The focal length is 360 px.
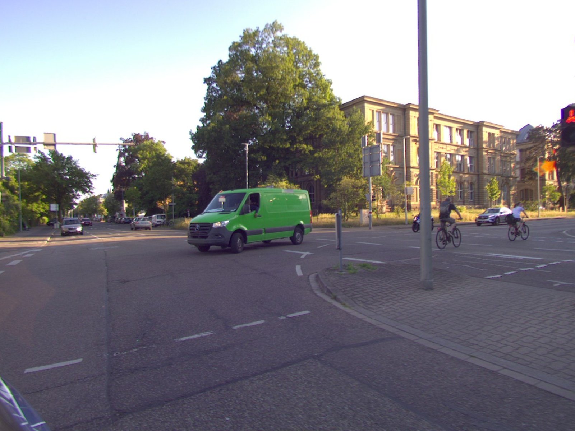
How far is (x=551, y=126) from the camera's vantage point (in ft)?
238

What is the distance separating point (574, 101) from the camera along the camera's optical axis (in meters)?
4.89

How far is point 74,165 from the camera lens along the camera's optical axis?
60985mm

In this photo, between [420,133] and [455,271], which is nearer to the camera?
[420,133]

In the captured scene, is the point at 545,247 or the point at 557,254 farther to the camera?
the point at 545,247

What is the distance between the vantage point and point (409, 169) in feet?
169

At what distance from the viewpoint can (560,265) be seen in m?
8.50

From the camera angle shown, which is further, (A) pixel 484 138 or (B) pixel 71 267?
(A) pixel 484 138

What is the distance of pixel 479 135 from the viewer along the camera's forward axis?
6253 cm

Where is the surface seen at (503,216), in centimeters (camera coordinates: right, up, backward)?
(972, -4, -1596)

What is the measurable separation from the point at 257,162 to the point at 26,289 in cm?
4066

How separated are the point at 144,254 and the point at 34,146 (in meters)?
12.0

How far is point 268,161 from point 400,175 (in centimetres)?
1935

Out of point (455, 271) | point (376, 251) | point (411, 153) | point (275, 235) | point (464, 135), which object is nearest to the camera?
point (455, 271)

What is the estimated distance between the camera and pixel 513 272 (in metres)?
7.73

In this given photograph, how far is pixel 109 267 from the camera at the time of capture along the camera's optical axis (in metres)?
10.4

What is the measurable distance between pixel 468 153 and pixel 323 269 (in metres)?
62.6

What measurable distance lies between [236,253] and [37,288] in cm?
597

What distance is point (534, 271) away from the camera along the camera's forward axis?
772cm

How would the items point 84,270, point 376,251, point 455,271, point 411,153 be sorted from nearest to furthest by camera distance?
point 455,271
point 84,270
point 376,251
point 411,153

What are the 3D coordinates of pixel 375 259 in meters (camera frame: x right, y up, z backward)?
(2.47, -1.20, -10.03)

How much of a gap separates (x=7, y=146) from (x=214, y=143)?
85.6 ft

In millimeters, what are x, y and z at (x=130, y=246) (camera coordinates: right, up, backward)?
(-7580, -1472, -17521)
